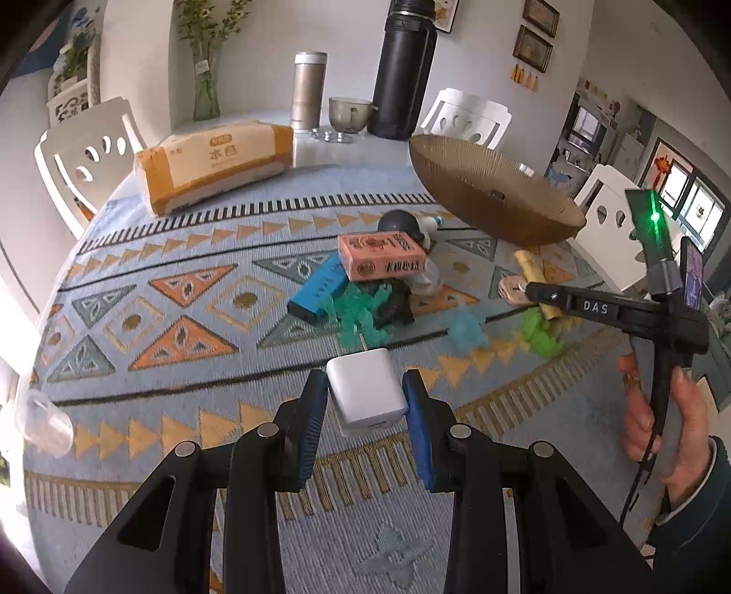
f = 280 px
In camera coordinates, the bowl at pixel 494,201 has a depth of 0.234 meters.
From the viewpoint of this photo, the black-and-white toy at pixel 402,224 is 0.244 meters away.
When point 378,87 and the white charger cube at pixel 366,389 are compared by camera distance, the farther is point 378,87.
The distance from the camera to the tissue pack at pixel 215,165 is 0.261 meters.
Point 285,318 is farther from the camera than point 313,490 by 0.073 meters.
